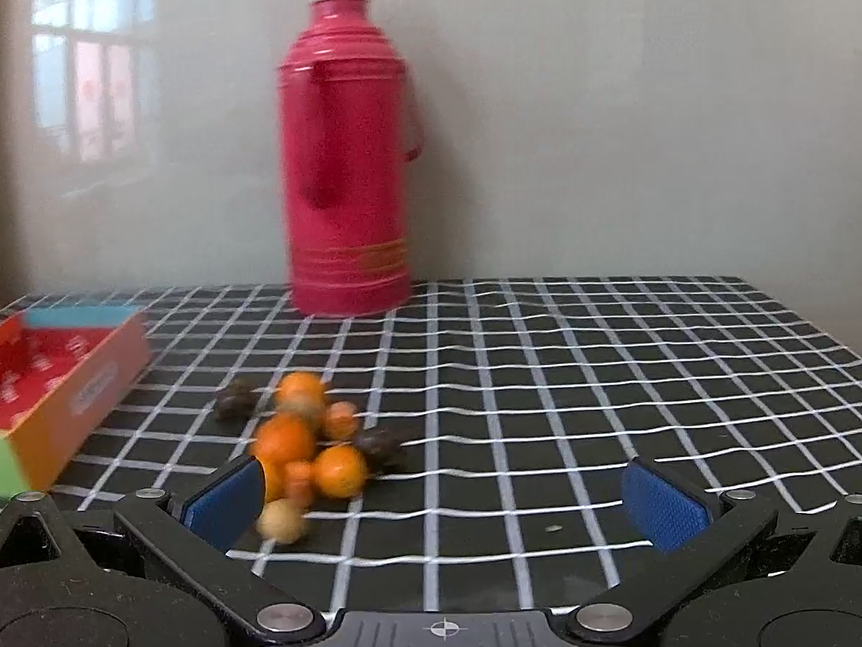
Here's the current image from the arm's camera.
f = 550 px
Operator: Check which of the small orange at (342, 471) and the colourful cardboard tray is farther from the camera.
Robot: the colourful cardboard tray
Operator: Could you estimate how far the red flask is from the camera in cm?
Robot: 50.0 centimeters
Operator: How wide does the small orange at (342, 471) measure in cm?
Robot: 3.2 centimeters
